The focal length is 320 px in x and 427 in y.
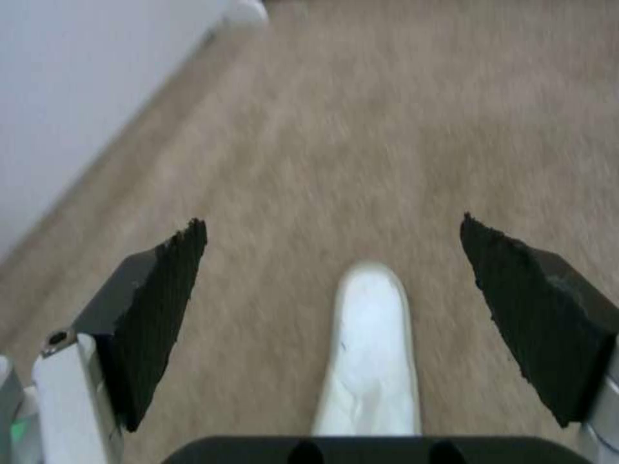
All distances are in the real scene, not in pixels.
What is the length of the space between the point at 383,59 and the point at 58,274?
2.196 feet

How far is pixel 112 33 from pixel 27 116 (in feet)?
0.692

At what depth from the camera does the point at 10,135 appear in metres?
0.546

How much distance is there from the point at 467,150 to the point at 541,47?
24.7 cm

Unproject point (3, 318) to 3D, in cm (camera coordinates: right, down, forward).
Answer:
(-48.3, 10.0, 49.4)

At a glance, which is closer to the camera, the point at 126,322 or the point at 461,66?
the point at 126,322

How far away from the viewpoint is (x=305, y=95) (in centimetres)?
64.5

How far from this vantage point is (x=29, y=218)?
1.918ft

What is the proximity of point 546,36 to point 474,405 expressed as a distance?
0.544 metres

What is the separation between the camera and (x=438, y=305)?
1.190 feet

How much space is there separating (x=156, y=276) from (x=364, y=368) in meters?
0.270

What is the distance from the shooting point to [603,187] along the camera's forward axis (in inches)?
15.36

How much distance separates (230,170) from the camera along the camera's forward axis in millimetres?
576

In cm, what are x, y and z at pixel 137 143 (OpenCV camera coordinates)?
(-38.1, -14.9, 69.2)

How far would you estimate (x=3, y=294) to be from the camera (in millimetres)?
524

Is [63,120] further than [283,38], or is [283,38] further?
[283,38]

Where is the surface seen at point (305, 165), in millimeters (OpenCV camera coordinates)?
(-6, -87, 536)

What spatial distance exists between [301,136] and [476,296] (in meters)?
0.355

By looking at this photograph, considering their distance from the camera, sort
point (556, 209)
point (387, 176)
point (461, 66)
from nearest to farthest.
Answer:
point (556, 209) → point (387, 176) → point (461, 66)

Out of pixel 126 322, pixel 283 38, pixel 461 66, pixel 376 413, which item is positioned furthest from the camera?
pixel 283 38

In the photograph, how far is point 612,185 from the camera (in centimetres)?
39.0

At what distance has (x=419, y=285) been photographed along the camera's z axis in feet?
1.249

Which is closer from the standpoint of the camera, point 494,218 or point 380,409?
point 380,409
